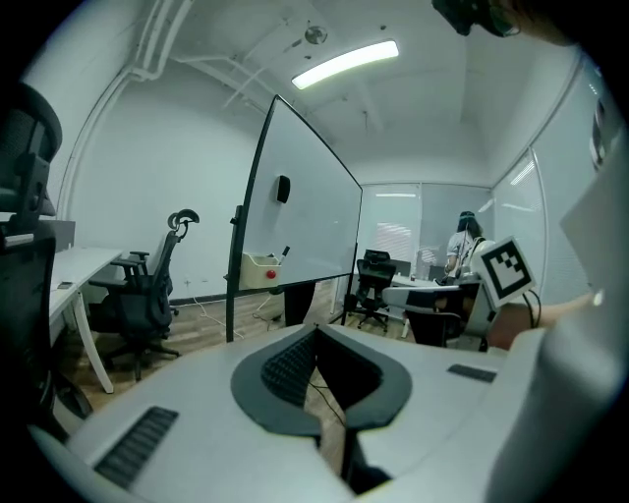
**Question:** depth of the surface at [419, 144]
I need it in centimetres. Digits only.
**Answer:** 205.1

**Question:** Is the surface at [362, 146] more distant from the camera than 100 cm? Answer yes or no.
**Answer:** Yes.

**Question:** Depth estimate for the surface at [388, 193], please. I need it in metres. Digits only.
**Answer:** 2.406

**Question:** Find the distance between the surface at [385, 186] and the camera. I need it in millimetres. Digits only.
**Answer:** 2444

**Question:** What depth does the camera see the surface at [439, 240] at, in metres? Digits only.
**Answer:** 1.876

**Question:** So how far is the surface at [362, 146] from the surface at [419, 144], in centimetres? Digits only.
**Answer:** 116.1

